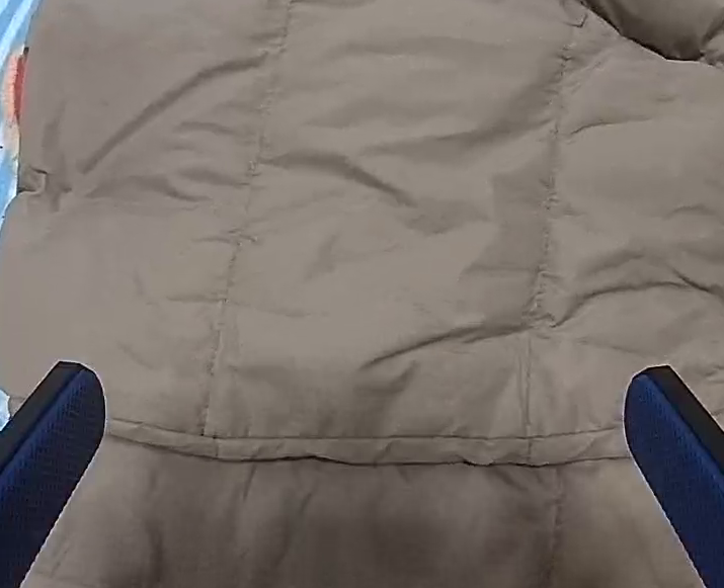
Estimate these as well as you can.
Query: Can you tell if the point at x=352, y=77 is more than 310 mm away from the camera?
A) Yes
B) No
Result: B) No
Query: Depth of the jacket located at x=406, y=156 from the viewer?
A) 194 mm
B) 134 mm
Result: A) 194 mm
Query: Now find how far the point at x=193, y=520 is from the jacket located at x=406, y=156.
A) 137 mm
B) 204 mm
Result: A) 137 mm
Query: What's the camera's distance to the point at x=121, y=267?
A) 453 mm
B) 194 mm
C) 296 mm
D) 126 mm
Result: B) 194 mm
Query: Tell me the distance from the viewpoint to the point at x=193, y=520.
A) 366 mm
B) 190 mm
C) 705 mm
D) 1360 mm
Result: B) 190 mm
